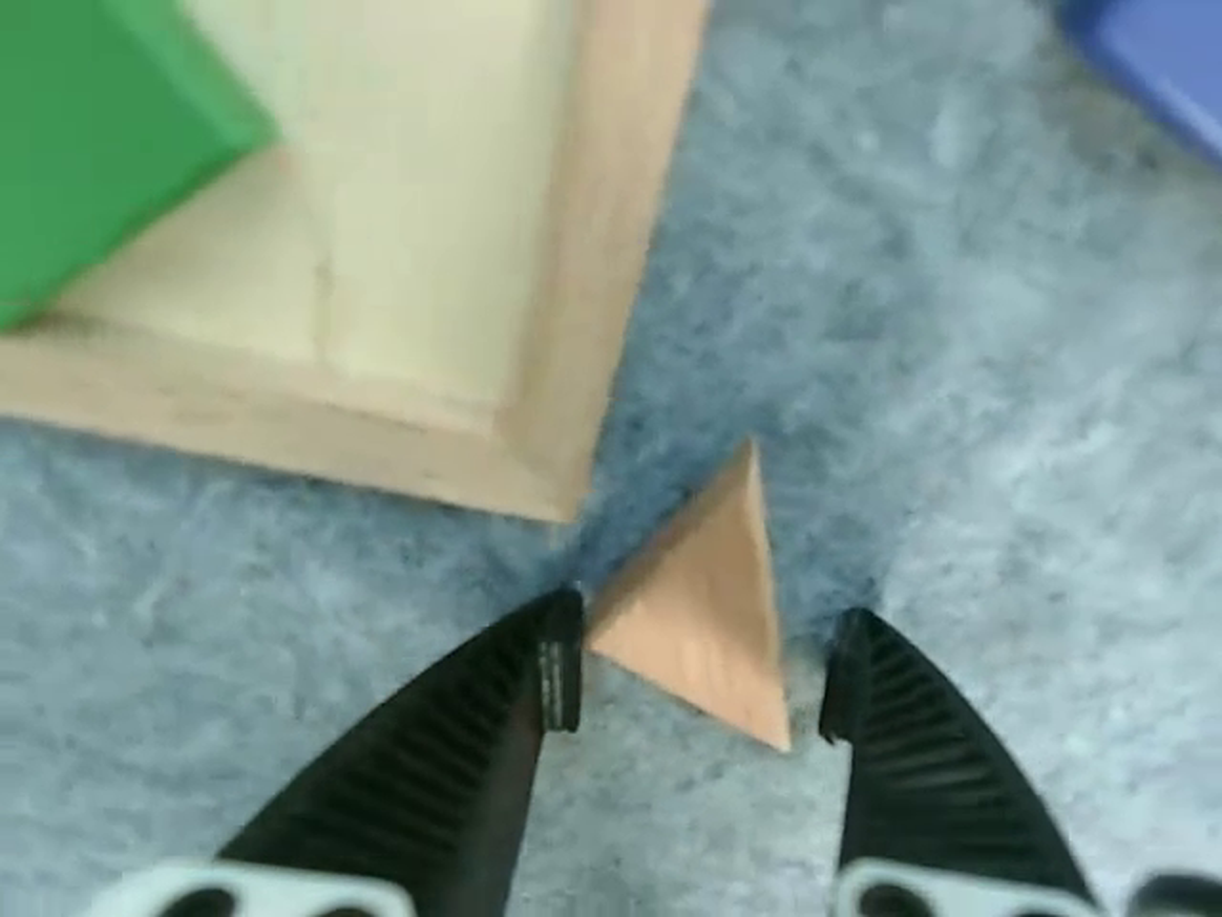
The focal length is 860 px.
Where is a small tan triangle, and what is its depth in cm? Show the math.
Pixel: (697, 602)
Endpoints: (589, 615), (773, 595)
Span in pixels = sqrt((773 - 589)^2 + (615 - 595)^2) = 185 px
Actual span: about 2.3 cm
Distance = focal length * actual span / span in pixels = 860 * 2.3 / 185 = 10.7 cm
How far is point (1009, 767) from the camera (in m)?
0.088
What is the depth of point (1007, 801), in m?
0.084
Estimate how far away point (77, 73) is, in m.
0.069
